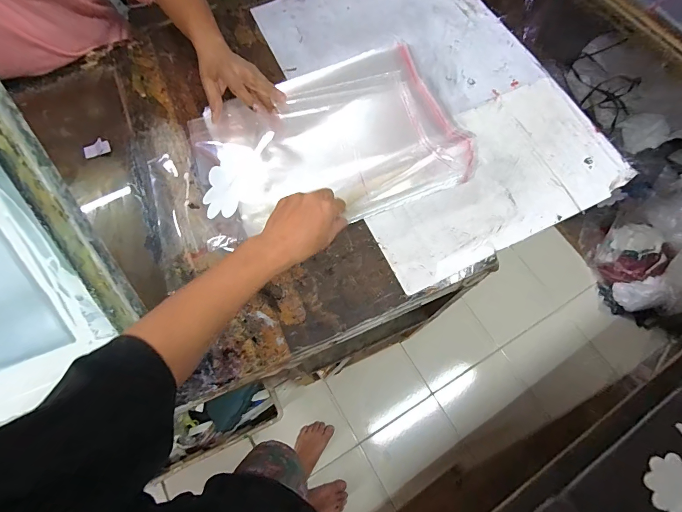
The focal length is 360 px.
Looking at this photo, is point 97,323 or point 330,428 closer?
point 97,323

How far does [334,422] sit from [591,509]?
73.3 cm

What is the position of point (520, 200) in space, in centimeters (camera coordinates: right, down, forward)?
(30.6, -9.4, 61.4)

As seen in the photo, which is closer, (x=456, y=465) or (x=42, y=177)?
(x=42, y=177)

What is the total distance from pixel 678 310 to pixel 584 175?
3.446 feet

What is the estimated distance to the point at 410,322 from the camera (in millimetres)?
881

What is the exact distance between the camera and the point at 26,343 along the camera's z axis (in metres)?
0.450

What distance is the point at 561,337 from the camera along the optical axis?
140.5 centimetres

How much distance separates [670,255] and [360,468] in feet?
4.498

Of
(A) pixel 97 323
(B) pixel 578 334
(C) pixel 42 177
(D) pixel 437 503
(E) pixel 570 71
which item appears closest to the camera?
(C) pixel 42 177

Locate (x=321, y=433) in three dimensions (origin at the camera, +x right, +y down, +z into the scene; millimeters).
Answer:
(-64, 595, 1206)

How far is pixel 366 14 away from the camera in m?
0.787

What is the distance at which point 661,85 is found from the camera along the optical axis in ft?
4.973

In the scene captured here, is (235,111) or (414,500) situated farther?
(414,500)

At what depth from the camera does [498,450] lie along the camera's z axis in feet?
3.966

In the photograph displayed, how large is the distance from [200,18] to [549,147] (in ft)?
2.185

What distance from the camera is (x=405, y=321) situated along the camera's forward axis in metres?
0.875

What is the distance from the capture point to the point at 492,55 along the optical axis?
2.424ft

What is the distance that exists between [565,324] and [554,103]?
3.355ft

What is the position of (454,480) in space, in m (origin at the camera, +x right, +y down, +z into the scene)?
(0.369, 0.726, 1.165)

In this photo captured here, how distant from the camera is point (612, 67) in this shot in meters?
1.612

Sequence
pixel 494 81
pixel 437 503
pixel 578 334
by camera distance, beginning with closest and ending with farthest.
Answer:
pixel 494 81, pixel 437 503, pixel 578 334

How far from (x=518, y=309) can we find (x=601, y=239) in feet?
1.453
